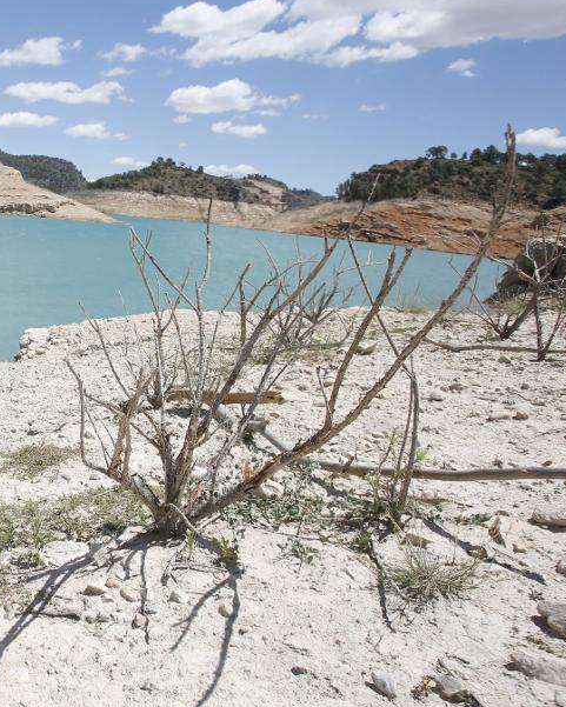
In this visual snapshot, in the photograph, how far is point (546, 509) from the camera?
278cm

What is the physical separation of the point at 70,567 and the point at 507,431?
2728 mm

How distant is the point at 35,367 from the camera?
22.8 ft

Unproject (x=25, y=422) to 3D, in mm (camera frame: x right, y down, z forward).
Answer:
(-1853, 501, 4441)

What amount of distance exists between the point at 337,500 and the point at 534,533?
85cm

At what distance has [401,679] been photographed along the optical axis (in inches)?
71.1

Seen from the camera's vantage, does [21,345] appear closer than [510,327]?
No

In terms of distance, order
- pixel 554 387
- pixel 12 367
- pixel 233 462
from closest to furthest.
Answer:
pixel 233 462
pixel 554 387
pixel 12 367

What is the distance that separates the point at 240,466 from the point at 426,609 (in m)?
1.39

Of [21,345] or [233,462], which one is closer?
[233,462]

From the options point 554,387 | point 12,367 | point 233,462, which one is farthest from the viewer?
point 12,367

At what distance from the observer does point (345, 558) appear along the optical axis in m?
2.41

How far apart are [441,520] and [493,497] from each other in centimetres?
41

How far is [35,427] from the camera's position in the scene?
13.9 feet

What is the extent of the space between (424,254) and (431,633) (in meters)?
36.7

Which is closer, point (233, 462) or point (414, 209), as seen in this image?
point (233, 462)

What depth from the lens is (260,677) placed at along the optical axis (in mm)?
1839

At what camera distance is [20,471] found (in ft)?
10.9

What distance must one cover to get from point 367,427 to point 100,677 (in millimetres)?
2411

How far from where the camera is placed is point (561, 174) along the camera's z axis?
1409 inches

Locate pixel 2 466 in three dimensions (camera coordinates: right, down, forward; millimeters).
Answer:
(-1557, 629, 3428)

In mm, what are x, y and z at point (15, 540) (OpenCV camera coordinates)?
(-1092, 765, 2513)

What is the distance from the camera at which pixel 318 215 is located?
5398cm
